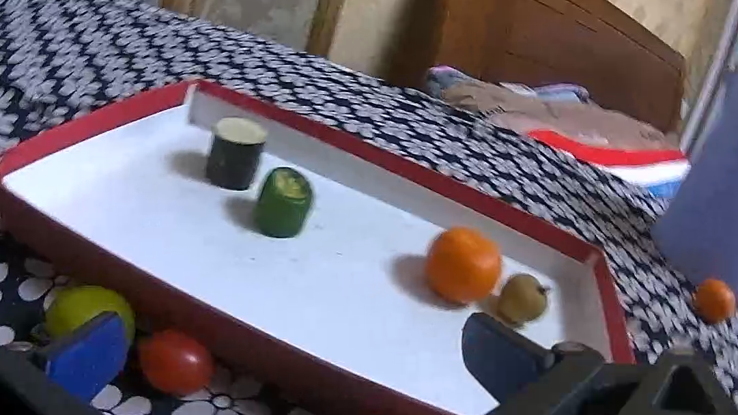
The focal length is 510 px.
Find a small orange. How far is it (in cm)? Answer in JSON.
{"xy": [463, 260], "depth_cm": 25.5}
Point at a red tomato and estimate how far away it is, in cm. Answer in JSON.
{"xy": [174, 362], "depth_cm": 17.2}
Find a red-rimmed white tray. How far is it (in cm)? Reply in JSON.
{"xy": [330, 312], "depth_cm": 23.9}
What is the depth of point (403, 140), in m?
0.479
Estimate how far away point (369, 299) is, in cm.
25.4
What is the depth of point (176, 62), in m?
0.514
